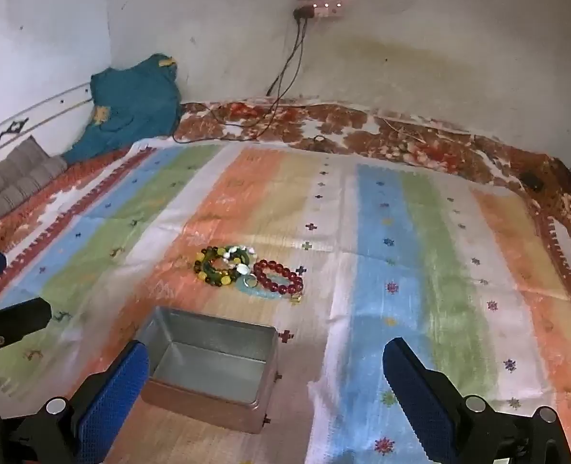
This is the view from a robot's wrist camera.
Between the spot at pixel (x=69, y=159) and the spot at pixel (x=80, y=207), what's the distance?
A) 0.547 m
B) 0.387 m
B)
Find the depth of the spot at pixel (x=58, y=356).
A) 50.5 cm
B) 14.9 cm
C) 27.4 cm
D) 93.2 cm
C)
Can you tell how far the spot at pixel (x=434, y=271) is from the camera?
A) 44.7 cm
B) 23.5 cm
A)
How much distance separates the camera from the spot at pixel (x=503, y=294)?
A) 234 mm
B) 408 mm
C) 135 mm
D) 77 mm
B)
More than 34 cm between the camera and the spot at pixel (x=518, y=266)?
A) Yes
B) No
A)
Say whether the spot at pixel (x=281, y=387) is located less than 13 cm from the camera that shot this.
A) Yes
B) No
B)
